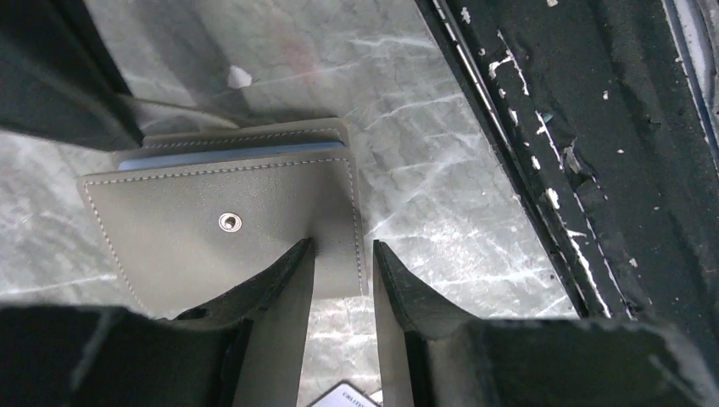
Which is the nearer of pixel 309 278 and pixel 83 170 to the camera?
pixel 309 278

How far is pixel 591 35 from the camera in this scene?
0.132 m

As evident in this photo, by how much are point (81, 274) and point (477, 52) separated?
21.5 cm

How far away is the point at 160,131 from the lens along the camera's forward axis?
0.156 meters

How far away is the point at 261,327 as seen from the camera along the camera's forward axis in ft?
0.229

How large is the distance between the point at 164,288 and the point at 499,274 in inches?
6.00

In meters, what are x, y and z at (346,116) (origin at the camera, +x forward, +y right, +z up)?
(0.149, -0.005, 0.036)

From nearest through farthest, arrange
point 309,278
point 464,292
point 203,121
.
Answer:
point 309,278 → point 203,121 → point 464,292

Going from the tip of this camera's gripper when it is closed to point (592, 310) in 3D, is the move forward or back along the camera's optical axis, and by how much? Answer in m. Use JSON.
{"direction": "forward", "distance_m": 0.026}

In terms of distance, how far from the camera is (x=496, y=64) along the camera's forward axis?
138 mm

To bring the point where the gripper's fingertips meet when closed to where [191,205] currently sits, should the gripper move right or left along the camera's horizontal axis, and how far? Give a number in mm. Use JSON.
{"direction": "left", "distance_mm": 60}

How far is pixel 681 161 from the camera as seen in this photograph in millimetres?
146

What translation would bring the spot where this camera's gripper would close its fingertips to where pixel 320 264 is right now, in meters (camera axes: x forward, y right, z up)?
(0.007, -0.010, -0.007)

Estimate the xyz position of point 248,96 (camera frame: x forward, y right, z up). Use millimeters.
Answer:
(149, -45, 45)

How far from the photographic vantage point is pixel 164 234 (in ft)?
0.489

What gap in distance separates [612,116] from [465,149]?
0.057 meters

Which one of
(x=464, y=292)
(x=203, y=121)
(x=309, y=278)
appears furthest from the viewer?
(x=464, y=292)

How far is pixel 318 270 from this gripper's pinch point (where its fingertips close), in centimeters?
1.7

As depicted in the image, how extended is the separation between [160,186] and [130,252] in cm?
3.5

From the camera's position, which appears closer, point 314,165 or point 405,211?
point 314,165

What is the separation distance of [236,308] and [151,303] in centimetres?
11.0

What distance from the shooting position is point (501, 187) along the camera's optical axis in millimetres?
156

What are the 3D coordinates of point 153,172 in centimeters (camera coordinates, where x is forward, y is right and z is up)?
(13.8, -7.8, 1.3)

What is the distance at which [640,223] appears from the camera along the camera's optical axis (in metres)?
0.157

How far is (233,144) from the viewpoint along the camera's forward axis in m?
0.150

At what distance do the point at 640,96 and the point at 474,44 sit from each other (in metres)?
0.067

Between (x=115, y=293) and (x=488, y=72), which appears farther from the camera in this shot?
(x=115, y=293)
